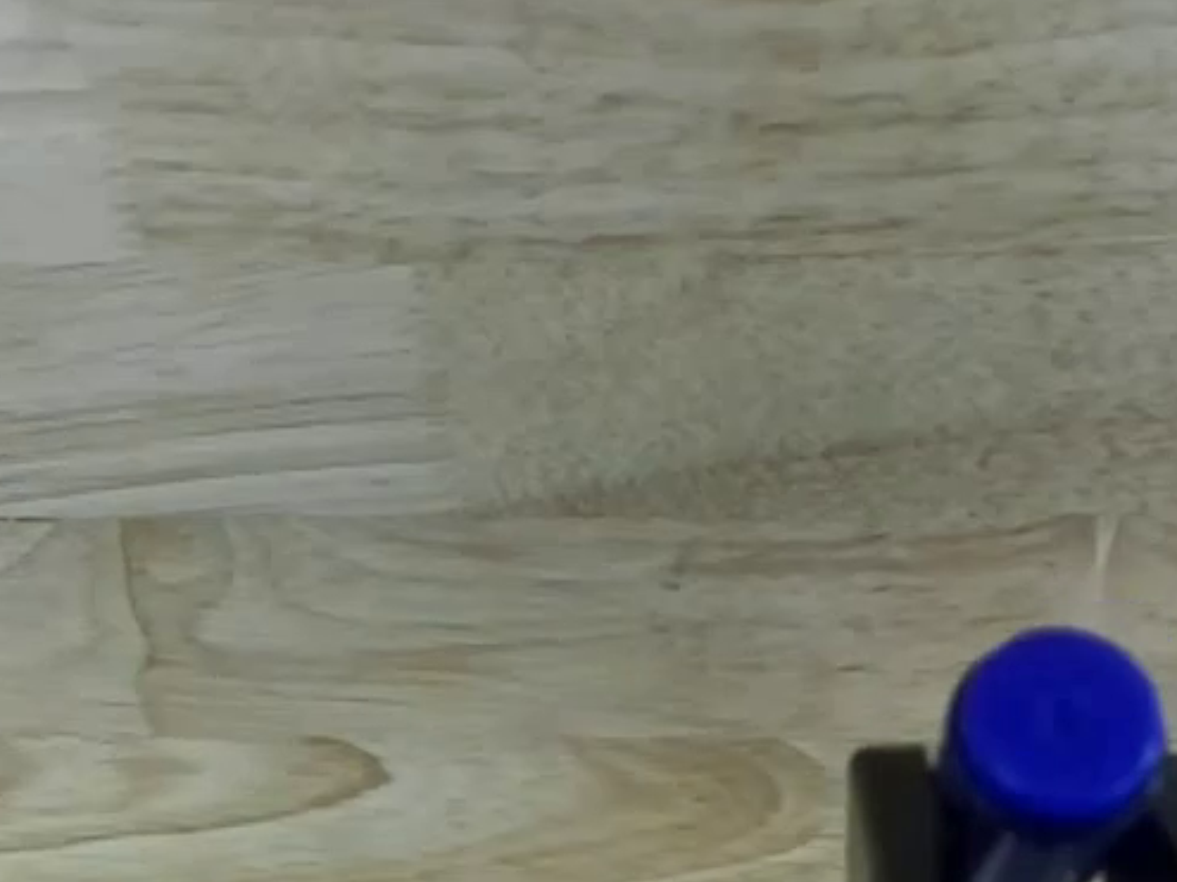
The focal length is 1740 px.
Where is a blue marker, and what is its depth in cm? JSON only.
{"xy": [1054, 723], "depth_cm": 14.8}
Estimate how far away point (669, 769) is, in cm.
37.0
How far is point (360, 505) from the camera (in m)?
0.344
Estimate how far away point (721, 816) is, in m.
0.376
